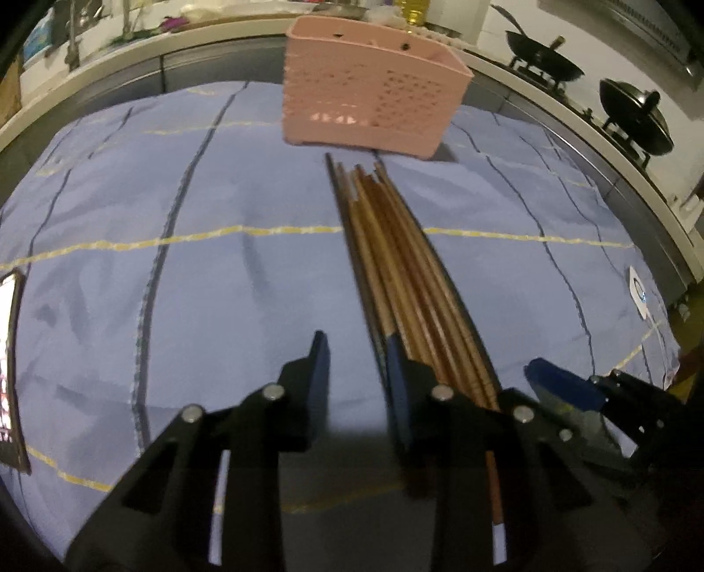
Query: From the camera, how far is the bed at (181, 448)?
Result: I can't find the bed in this picture.
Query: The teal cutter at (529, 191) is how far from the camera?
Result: This image doesn't seem to have a teal cutter in it.
Query: Point to a cloth-covered tabletop.
Result: (220, 264)
Query: Which one is closer to the lens, the point at (258, 228) or the pink utensil basket at (370, 110), in this image?
Result: the point at (258, 228)
